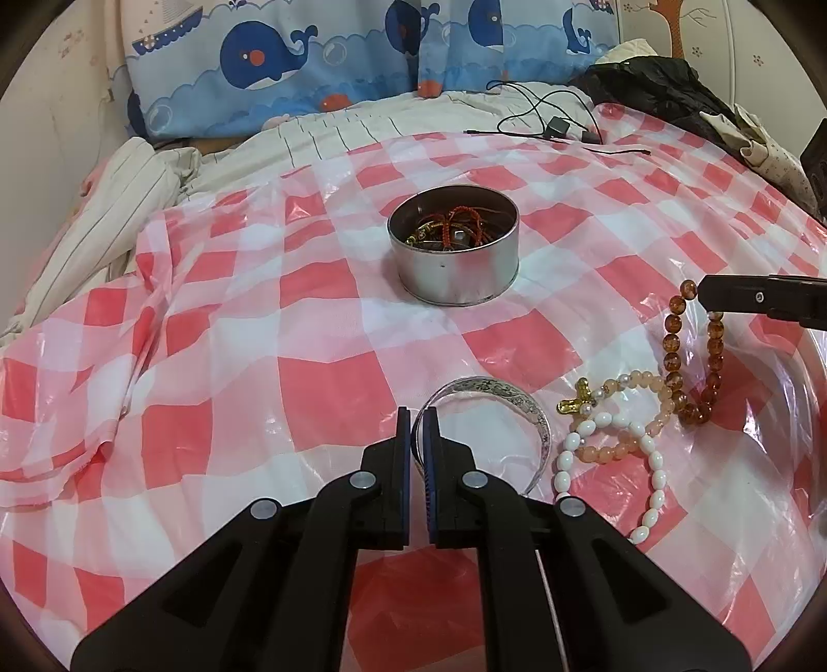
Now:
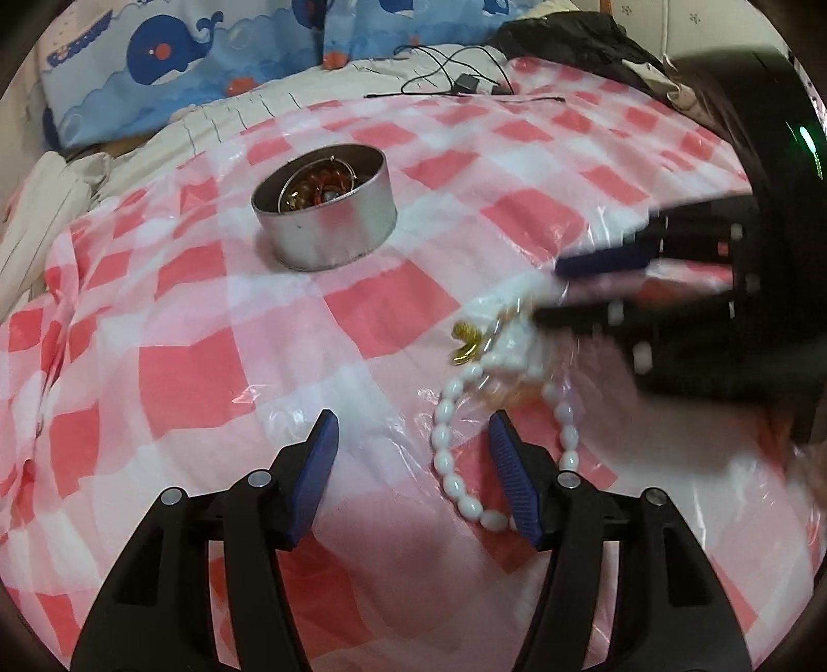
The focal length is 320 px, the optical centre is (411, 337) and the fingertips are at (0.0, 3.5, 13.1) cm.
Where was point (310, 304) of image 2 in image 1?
[451, 341]
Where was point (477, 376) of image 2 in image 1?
[596, 425]
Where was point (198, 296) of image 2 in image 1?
[332, 314]
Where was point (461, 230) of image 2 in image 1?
[582, 287]
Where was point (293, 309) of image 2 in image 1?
[436, 343]
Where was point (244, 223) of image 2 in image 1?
[366, 245]
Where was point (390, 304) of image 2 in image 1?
[524, 351]
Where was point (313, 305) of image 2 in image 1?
[454, 342]
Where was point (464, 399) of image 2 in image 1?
[582, 449]
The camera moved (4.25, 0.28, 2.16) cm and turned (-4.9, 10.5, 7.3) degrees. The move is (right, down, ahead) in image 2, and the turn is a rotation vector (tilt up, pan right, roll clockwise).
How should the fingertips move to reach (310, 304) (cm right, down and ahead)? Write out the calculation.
In image 1: (451, 341)
Lens distortion: small
Corrected for the turn = (451, 341) rotated by (4.9, -10.5, -7.3) degrees = (391, 312)
Disparity in x = 391 − 310 = 81 px
Pixels from centre = 391 − 411 = -20 px
Depth = (focal length × move right − pixels from centre × move ahead) ÷ disparity = (320 × 4.25 − (-20) × 2.16) ÷ 81 = (1360 − (-43.2)) ÷ 81 = 1403.2 ÷ 81 = 17.3 cm
Right of the camera ≈ -5.7 cm
Down from the camera ≈ -1.8 cm
Offset = (right, down, depth) − fingertips = (-5.7, -1.8, 17.3) − (0.0, 3.5, 13.1) = (-5.7, -5.3, 4.2) cm
Would the fingertips close on that exact spot? no
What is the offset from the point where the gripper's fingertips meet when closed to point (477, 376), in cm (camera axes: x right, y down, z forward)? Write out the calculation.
In image 1: (596, 425)
Lens distortion: too large to triangulate
Estimated depth ≈ 13.2 cm
Right of the camera = (x − centre x) × depth ÷ focal length = (477 − 411) × 13.2 ÷ 320 = 2.7 cm
Down from the camera = (y − centre y) × depth ÷ focal length = (376 − 337) × 13.2 ÷ 320 = 1.6 cm
Offset = (right, down, depth) − fingertips = (2.7, 1.6, 13.2) − (0.0, 3.5, 13.1) = (2.7, -1.9, 0.1) cm
Would the fingertips close on that exact spot? maybe
